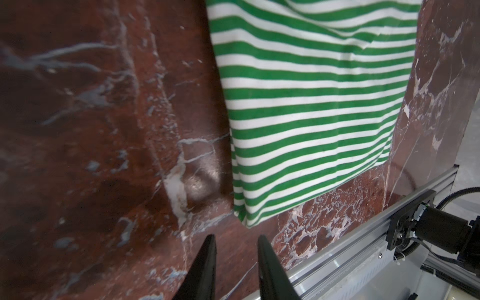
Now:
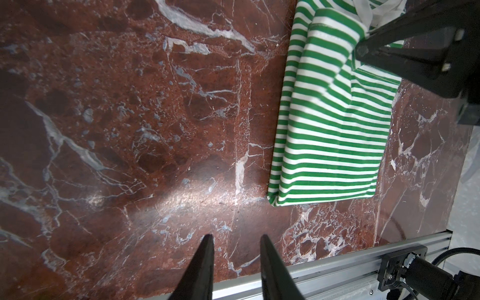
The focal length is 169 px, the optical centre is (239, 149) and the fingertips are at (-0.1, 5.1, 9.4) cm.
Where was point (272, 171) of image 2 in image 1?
[234, 175]
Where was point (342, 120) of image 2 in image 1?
[338, 66]
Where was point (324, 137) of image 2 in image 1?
[311, 102]
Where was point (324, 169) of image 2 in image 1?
[318, 154]
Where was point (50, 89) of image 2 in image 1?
out of view
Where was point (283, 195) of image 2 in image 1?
[253, 216]
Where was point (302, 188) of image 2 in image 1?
[286, 193]
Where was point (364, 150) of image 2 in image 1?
[378, 107]
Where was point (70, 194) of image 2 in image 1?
out of view
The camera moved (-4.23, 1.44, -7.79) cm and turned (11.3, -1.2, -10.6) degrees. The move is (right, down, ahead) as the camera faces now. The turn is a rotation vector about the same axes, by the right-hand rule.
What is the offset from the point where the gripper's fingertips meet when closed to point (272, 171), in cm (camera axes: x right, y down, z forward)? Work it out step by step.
Match in image 1: (234, 175)
Lens distortion: small
Without the rotation = (234, 175) rotated by (-11.3, 1.2, 10.6) degrees = (229, 209)
Shift in x = 229 - 272 = -43 px
Pixels from centre = 229 - 239 = -10 px
Depth = (focal length · move right - pixels from centre · move ahead) / shift = (169 · (-4.23) - (-10) · (-7.79)) / (-43) = (-714.87 - 77.9) / (-43) = -792.77 / (-43) = 18.4 cm
Right of the camera = (x - centre x) · depth / focal length = (272 - 239) · 18.4 / 169 = 3.6 cm
Down from the camera = (y - centre y) · depth / focal length = (171 - 149) · 18.4 / 169 = 2.4 cm
From the fingertips = (right, down, depth) - fingertips = (3.6, 2.4, 18.4) - (-0.1, 5.1, 9.4) = (3.7, -2.7, 9.0) cm
Between the fingers? no
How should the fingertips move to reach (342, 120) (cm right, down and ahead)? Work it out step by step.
Match in image 1: (338, 66)
Lens distortion: small
Without the rotation = (338, 66) rotated by (-11.3, 1.2, 10.6) degrees = (346, 122)
Shift in x = 346 - 342 = 4 px, too small to triangulate
Estimated depth ≈ 19.9 cm
Right of the camera ≈ 12.2 cm
Down from the camera ≈ -3.2 cm
From the fingertips = (right, down, depth) - fingertips = (12.2, -3.2, 19.9) - (-0.1, 5.1, 9.4) = (12.3, -8.3, 10.5) cm
Between the fingers? no
